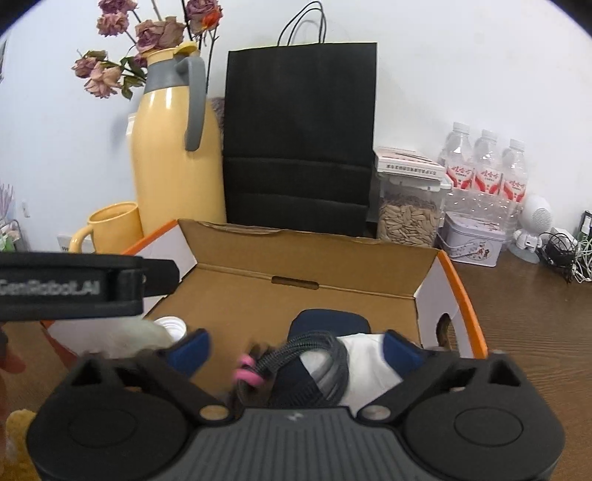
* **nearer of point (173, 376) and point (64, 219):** point (173, 376)
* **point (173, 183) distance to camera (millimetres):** 328
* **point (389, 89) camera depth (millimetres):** 412
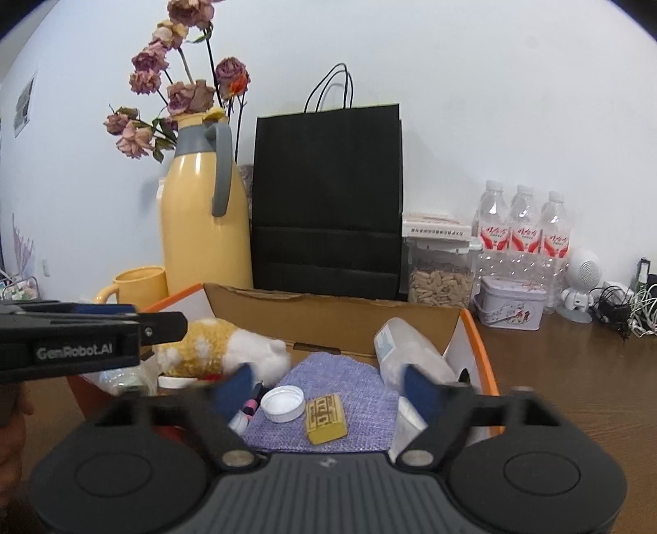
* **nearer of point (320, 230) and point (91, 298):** point (320, 230)
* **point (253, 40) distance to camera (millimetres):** 493
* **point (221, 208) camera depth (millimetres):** 367
